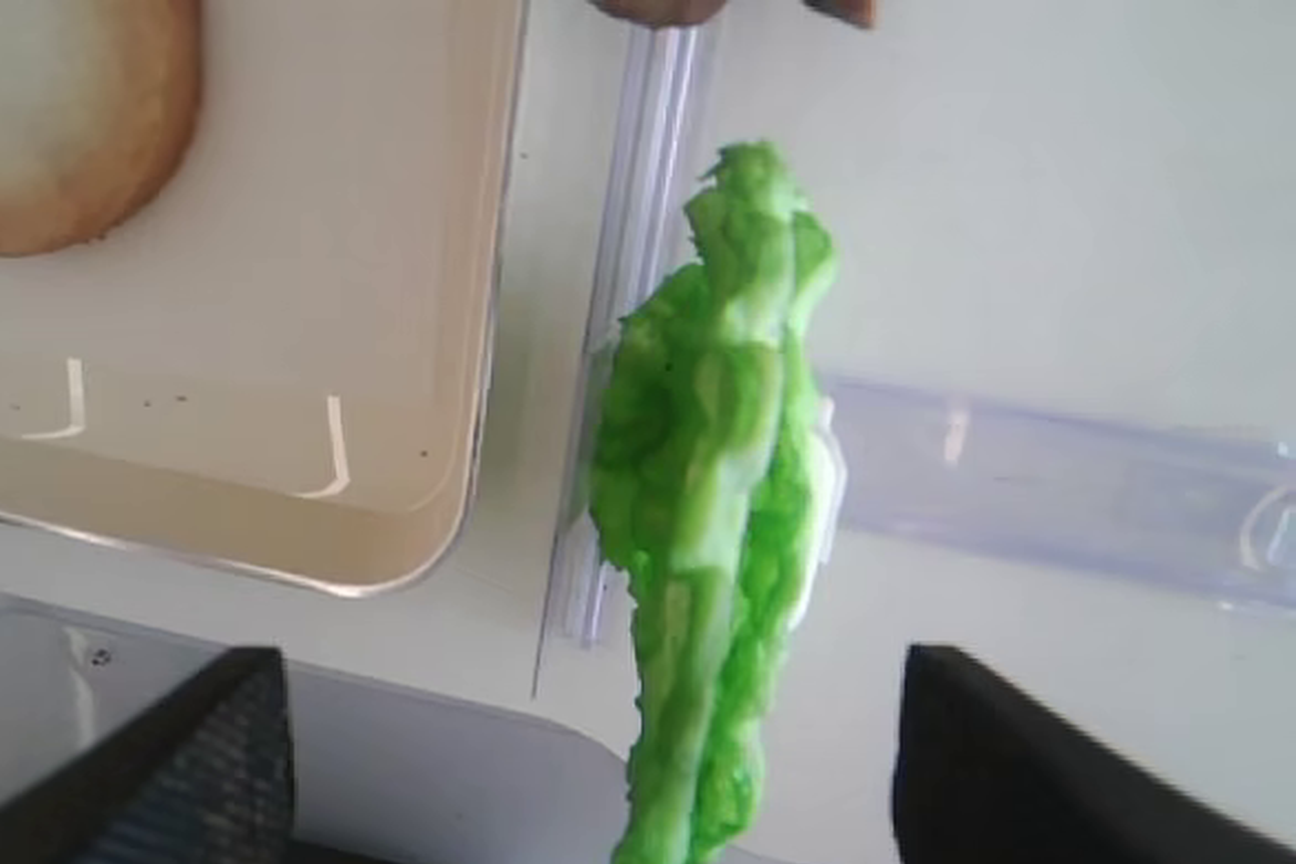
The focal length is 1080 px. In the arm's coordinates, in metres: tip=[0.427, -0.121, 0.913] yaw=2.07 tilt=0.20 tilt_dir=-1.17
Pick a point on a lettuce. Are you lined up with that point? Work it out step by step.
Lettuce: at (711, 509)
Spot straight below the gripper: (701, 410)
Error right in the picture ≈ 0.012 m
Error up in the picture ≈ 0.023 m, ignoring height (the point only appears below the landing spot because of the viewpoint)
Picture right, in the arm's axes = (cos(yaw), sin(yaw)) = (cos(2.07), sin(2.07)) = (-0.479, 0.878)
Picture up, in the arm's axes = (-sin(yaw), cos(yaw)) = (-0.878, -0.479)
Move = error right × picture right + error up × picture up = 0.012 × (-0.479, 0.878) + 0.023 × (-0.878, -0.479) = (-0.026, 0.000) m
Goal = tip + move = (0.427, -0.121) + (-0.026, 0.000) = (0.401, -0.121) m
Distance to move = √((-0.026)² + 0.000²) = 0.026 m
Lined up (within 0.02 m)? 0.026 ≥ 0.02, so no
